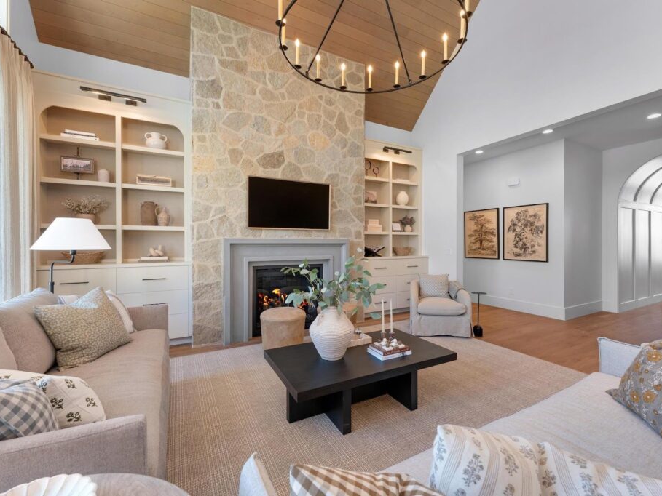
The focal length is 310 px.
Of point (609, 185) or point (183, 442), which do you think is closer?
point (183, 442)

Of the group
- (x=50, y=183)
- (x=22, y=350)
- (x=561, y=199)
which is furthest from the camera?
(x=561, y=199)

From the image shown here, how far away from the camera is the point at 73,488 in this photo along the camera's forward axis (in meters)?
0.75

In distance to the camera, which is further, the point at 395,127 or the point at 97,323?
the point at 395,127

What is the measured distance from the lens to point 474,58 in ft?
14.5

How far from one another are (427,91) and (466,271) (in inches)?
135

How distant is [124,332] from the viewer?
6.81 ft

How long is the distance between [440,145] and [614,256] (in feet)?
11.2

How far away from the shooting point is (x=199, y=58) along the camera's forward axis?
3571mm

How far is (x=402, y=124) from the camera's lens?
555 cm

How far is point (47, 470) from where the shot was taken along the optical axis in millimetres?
894

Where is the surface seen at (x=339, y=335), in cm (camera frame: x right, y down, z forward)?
(6, 58, 203)

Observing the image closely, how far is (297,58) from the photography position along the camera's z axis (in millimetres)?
2038

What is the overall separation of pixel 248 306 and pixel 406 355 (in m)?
2.22

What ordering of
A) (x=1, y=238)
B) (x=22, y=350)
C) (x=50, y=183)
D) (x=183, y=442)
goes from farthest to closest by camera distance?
1. (x=50, y=183)
2. (x=1, y=238)
3. (x=183, y=442)
4. (x=22, y=350)

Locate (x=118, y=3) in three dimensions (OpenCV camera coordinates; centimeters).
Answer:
(-224, -260, 338)

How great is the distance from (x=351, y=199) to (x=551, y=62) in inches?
112

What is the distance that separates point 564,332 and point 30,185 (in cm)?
597

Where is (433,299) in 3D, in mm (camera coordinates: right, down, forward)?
(1323, 655, 3875)

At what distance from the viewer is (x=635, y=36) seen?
2.76 m

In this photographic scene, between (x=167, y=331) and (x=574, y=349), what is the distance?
4077 millimetres

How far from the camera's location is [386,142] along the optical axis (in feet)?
17.2

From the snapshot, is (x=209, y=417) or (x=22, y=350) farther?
(x=209, y=417)
